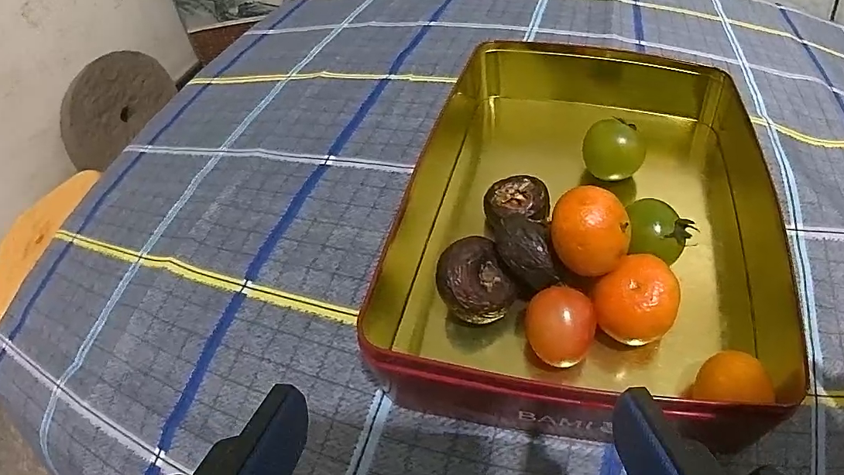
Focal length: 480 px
Not the length, the width: how wide is the red tomato (meters)? Reply in plain English.
Answer:
0.031 m, roughly.
So how far away from us is the plaid cloth in this picture (meters)? Reply in plain English.
Answer:
Depth: 0.288 m.
Depth reading at the tin (meters)? Reply in plain English.
Answer:
It's about 0.223 m away.
